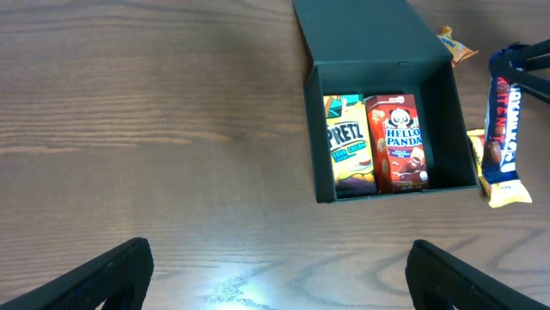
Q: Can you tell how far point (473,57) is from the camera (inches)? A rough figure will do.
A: About 19 inches.
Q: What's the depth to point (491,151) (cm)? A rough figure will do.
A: About 30 centimetres.
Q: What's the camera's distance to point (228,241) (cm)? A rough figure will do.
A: About 40 centimetres.
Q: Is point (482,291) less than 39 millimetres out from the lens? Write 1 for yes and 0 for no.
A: 0
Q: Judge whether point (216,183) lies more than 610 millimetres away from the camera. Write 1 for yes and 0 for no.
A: 0
